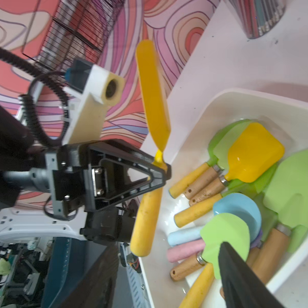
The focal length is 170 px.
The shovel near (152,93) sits 0.15m from the camera.
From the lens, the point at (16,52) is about 0.51m away.
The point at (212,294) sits 0.27m from the camera.
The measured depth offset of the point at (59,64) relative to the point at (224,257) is 0.45m.
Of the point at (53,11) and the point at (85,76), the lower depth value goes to the point at (85,76).
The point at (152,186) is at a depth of 0.18m.
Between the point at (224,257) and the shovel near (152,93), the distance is 0.13m.
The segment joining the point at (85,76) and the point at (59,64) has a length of 0.44m.
